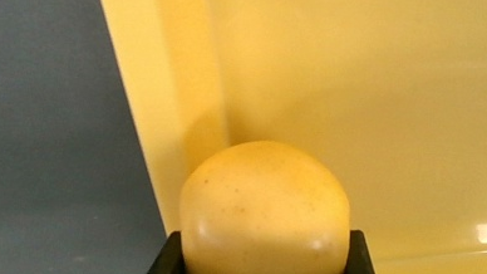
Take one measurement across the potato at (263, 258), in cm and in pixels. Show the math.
True span ≈ 4.5 cm
Endpoints: (185, 258), (345, 258)
Apparent span = 345 - 185 = 160 px
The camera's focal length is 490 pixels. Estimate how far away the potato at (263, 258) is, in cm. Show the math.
Depth = focal length × true span / apparent span = 490 × 4.5 / 160 = 13.8 cm
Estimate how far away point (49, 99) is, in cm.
17.4
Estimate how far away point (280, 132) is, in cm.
18.3
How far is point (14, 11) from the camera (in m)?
0.156
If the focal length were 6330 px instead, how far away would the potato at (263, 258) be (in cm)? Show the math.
Depth = focal length × true span / apparent span = 6330 × 4.5 / 160 = 178.0 cm
